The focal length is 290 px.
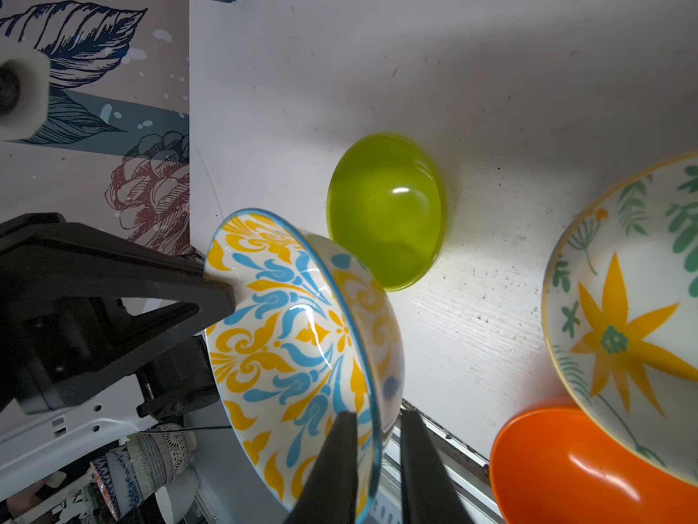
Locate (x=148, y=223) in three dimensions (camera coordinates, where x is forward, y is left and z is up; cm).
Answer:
(60.3, 38.1, 6.9)

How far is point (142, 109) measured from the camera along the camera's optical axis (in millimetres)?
543

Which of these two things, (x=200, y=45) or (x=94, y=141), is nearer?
(x=200, y=45)

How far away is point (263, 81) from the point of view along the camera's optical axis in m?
0.385

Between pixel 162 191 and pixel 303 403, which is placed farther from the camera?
pixel 162 191

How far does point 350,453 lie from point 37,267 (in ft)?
0.385

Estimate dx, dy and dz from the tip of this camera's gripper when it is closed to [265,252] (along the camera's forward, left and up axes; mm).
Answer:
(49, 49, 54)

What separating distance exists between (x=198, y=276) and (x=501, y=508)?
22.5cm

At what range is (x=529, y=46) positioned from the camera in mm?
189

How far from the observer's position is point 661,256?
0.435 feet

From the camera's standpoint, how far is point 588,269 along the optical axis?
0.138m

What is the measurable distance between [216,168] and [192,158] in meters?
0.088

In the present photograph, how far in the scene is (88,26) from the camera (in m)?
0.470

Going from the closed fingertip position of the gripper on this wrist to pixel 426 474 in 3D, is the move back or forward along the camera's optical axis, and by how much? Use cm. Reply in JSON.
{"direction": "back", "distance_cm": 2.8}

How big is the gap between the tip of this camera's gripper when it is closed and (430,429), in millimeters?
229

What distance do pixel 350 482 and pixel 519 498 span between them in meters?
0.188

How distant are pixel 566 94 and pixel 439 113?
89 millimetres

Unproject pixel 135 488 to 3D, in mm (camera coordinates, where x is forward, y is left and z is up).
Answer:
(601, 401, -401)

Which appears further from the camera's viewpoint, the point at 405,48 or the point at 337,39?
the point at 337,39

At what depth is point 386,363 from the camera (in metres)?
0.094

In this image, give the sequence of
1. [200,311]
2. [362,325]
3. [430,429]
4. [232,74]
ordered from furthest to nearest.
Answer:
[232,74] > [430,429] > [200,311] > [362,325]

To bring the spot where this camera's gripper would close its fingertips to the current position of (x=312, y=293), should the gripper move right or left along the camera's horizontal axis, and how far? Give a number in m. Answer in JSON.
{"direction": "left", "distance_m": 0.029}

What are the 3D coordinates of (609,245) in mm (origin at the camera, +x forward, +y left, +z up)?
(136, -132, 8)

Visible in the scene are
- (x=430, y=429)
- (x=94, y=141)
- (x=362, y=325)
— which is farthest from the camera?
(x=94, y=141)

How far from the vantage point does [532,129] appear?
0.194 m

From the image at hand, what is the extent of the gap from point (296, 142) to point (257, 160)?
0.086m

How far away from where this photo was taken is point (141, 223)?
59.5cm
